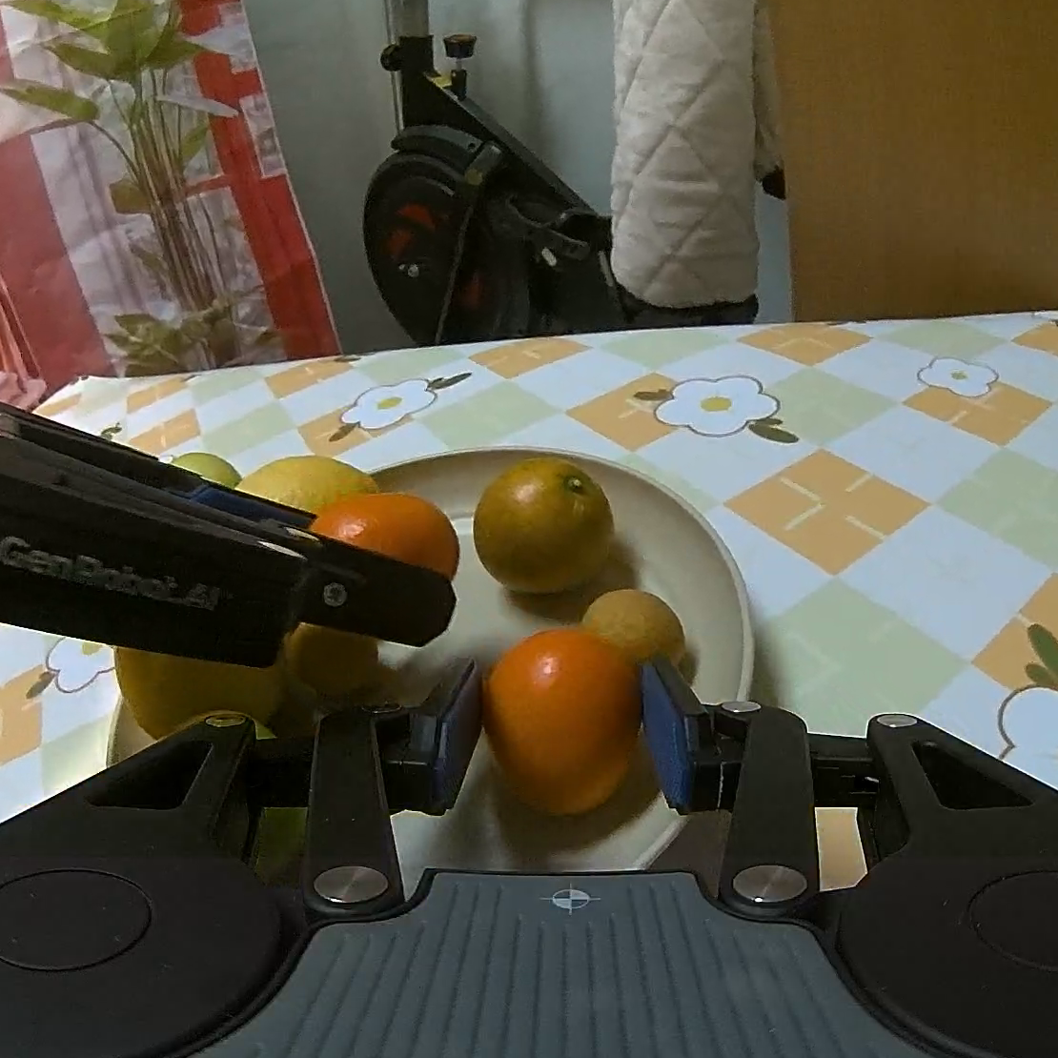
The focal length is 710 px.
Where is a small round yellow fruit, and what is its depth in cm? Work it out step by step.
Location: (629, 619)
Edges: (600, 597), (683, 656)
Size in the image = √((683 - 600)² + (656 - 597)²) = 102 px
Real size ≈ 2.7 cm
Depth = focal length · real size / size in the image = 710 · 2.7 / 102 = 18.8 cm
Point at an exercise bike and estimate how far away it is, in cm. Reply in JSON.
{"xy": [480, 245], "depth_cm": 116.2}
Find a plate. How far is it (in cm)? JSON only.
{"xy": [671, 555], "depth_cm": 21.2}
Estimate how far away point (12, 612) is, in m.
0.07
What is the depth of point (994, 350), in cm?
31.8
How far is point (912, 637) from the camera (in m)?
0.19
